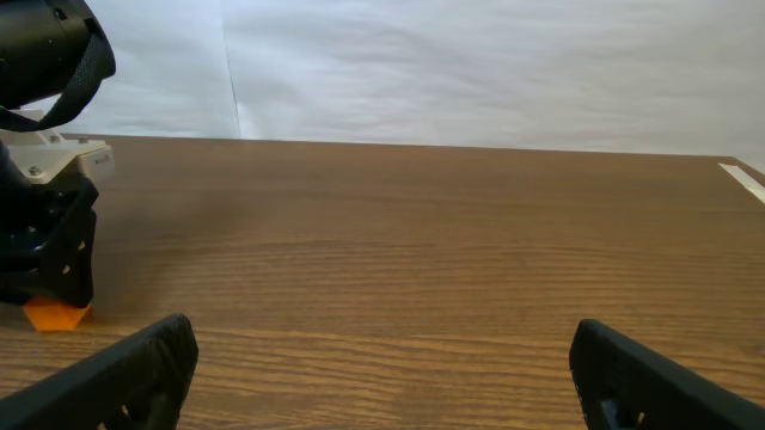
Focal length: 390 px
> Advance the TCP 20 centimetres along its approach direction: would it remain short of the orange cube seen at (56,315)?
No
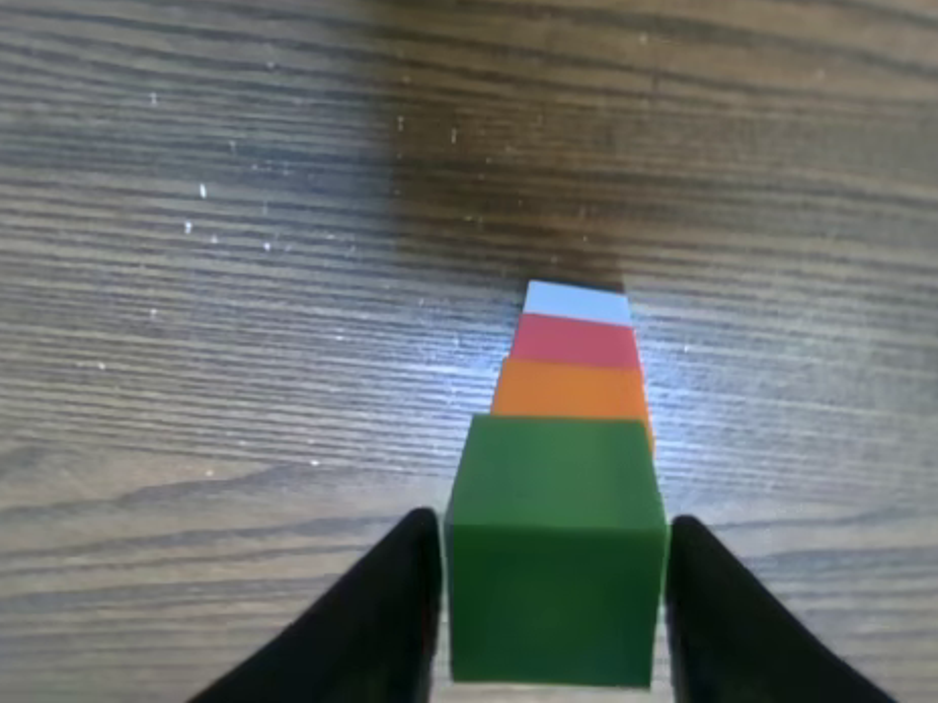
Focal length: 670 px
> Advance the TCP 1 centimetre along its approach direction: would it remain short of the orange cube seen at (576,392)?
Yes
